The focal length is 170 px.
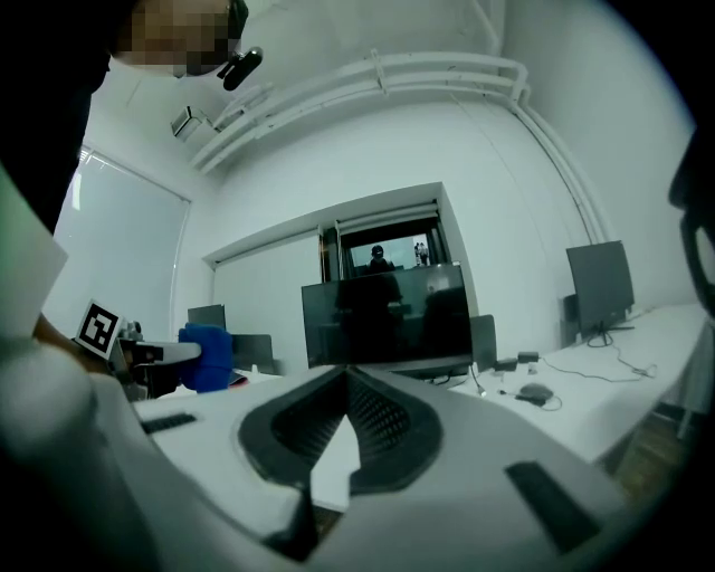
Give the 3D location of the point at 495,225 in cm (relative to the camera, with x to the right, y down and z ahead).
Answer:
(78.7, -32.4, 70.7)

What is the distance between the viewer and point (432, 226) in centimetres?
106.4

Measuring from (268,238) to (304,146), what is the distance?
0.899m

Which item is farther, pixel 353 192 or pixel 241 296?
pixel 241 296

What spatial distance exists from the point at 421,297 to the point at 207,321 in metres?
1.285

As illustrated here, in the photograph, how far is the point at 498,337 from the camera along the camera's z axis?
626mm

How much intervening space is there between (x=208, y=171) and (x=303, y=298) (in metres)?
2.100

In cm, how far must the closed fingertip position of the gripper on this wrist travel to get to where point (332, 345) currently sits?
54.2

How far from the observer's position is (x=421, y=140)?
0.910m

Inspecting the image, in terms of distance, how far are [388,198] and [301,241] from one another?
689mm

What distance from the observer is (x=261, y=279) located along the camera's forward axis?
1.273 metres

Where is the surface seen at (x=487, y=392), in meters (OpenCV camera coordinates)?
(0.474, 0.365, 0.420)

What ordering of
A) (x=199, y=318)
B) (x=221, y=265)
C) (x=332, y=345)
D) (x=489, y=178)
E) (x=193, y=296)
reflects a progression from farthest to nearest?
(x=221, y=265)
(x=193, y=296)
(x=199, y=318)
(x=489, y=178)
(x=332, y=345)

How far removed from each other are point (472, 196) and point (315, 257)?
105.5 cm

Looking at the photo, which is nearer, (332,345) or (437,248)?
(332,345)

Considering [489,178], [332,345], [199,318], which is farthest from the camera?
[199,318]

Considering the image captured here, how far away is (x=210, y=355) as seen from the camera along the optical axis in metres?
0.215

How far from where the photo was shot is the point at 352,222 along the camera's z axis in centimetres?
114.1

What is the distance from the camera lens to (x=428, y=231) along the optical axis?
43.97 inches

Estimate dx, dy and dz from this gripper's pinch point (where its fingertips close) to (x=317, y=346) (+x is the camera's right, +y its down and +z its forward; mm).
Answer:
(-112, 186, 527)

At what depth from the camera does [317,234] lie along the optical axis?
119.2 centimetres

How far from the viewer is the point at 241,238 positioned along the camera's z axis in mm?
1227

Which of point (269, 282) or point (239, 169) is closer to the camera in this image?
point (269, 282)

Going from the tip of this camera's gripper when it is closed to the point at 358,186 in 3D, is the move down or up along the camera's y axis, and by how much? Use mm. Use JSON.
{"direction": "up", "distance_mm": 686}

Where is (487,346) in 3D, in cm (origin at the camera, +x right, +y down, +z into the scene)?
(59.0, 25.9, 57.3)

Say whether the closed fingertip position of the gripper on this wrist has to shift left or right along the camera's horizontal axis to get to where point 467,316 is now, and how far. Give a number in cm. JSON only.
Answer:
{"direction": "right", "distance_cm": 40.9}

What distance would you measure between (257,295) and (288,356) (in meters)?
0.550
